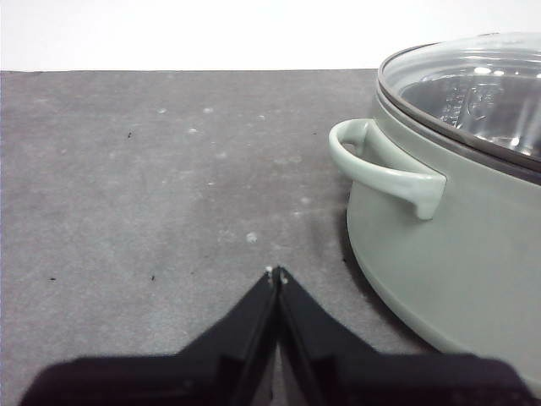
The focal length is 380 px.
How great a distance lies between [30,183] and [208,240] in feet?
0.667

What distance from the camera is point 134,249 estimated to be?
30.4 cm

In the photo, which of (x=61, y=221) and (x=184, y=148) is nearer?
(x=61, y=221)

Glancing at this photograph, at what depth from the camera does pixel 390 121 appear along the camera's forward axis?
0.681 feet

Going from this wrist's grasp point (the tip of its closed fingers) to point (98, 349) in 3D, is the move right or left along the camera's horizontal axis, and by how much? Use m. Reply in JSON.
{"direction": "left", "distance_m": 0.107}

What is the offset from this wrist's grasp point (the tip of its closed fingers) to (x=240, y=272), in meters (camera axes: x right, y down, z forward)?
(-0.027, 0.025, 0.154)

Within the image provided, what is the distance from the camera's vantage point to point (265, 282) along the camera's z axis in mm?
117

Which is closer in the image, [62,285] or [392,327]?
[392,327]

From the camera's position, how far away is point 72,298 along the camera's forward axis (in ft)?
0.865

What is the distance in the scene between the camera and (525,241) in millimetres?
157

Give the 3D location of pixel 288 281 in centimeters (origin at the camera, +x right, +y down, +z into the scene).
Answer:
(0.4, 2.4, 11.9)

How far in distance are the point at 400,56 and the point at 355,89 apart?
381 mm

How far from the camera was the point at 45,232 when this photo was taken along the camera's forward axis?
32.1 cm

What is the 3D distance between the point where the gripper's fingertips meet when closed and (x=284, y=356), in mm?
28

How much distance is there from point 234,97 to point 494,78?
0.385 meters

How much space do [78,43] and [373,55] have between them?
0.538 metres

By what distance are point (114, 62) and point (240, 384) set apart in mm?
746

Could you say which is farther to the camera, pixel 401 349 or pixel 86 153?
pixel 86 153

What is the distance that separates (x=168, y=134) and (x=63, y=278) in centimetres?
24.8

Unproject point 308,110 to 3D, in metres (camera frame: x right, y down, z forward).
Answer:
(0.046, -0.136, 0.561)

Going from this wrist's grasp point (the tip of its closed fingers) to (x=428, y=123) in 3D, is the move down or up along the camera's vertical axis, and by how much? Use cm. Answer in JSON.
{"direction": "up", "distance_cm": 6.4}

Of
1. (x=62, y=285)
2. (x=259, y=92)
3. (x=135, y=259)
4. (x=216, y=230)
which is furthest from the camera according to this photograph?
(x=259, y=92)

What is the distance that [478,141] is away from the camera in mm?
161

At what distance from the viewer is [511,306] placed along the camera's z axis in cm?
17.0

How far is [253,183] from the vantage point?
390 mm

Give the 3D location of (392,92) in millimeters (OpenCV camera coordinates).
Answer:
(64, -61, 213)

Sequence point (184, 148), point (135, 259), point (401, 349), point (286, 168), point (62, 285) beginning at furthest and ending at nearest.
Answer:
point (184, 148)
point (286, 168)
point (135, 259)
point (62, 285)
point (401, 349)
